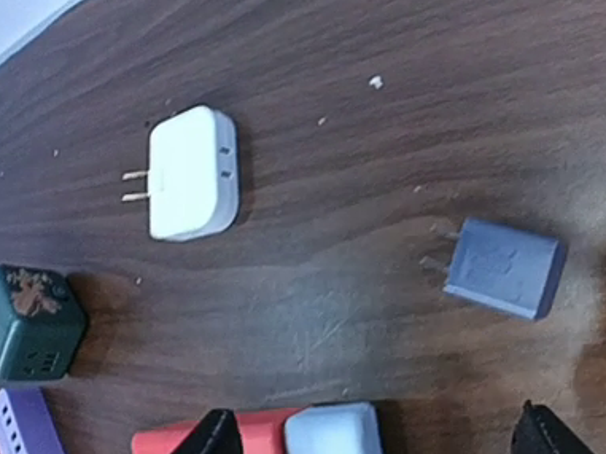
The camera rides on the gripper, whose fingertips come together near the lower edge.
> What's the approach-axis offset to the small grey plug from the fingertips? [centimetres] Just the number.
8
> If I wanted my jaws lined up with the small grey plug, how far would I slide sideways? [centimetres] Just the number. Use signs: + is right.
+4
